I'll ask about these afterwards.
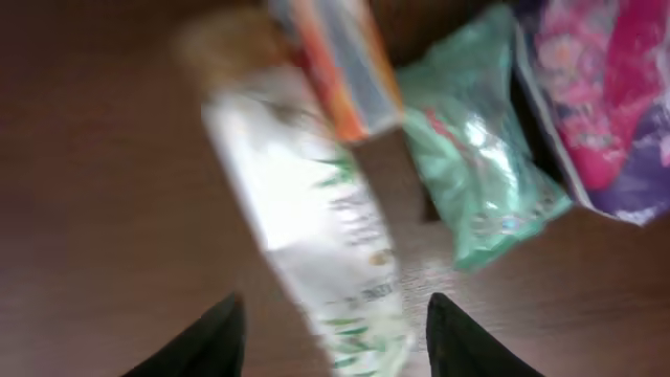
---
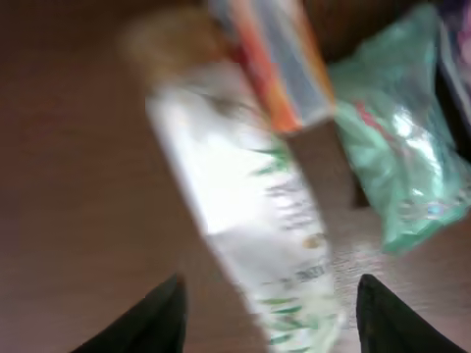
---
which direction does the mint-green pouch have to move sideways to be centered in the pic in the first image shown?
left
